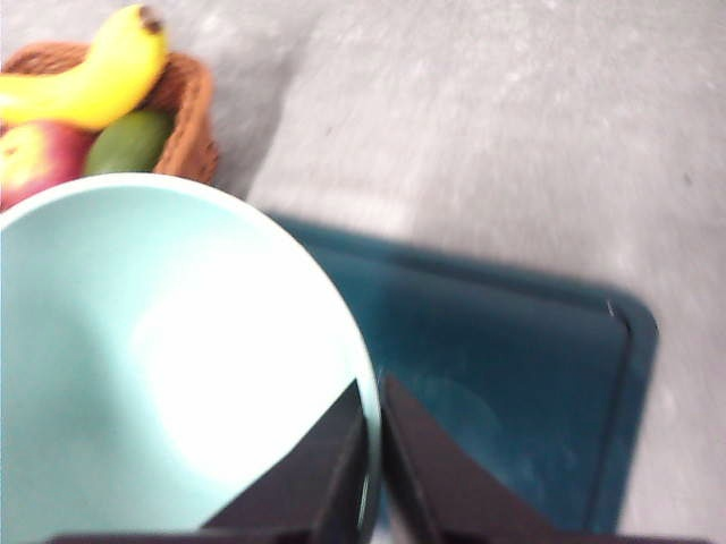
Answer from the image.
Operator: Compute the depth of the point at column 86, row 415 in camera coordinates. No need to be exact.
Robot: approx. 16 centimetres
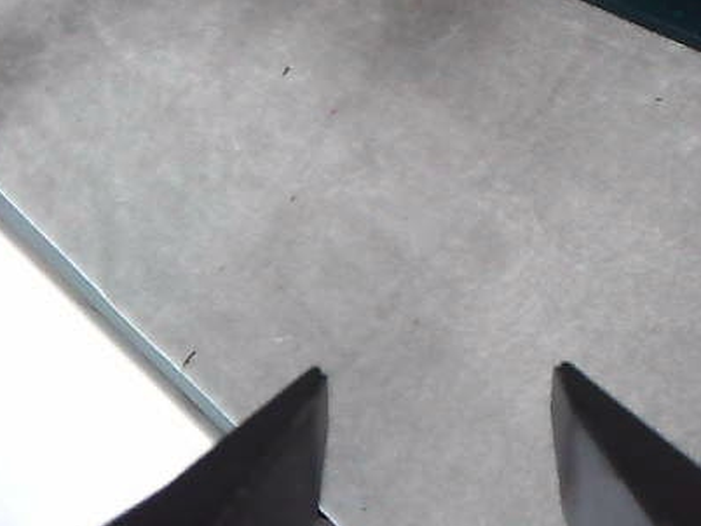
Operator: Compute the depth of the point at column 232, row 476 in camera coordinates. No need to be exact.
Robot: approx. 9 centimetres
